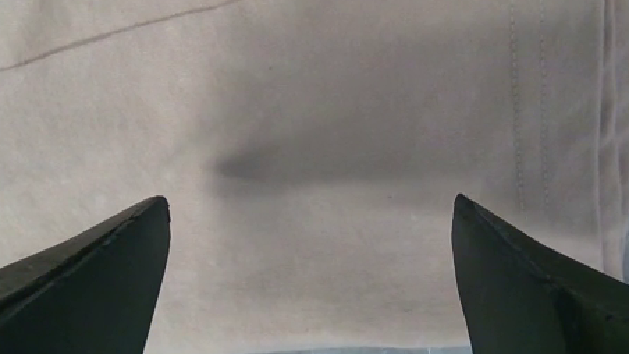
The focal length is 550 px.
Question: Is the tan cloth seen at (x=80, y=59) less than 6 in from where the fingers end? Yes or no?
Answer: Yes.

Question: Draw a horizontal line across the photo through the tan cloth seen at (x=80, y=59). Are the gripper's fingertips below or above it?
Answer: Below.

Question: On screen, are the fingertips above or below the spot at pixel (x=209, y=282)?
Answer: Above.

